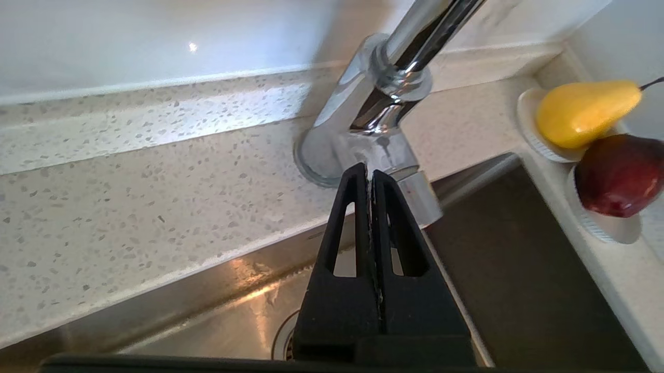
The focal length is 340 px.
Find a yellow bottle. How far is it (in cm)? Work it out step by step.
Position in the image: (582, 108)
Edge pixels: (590, 82), (594, 140)
Span in the image = √((594 − 590)² + (140 − 82)²) = 58 px
True span ≈ 6.8 cm
Distance from the camera = focal length × true span ÷ span in the image = 340 × 6.8 ÷ 58 = 39.9 cm
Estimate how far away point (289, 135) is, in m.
0.29
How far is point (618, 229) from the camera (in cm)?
39.5
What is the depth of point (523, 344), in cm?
48.6
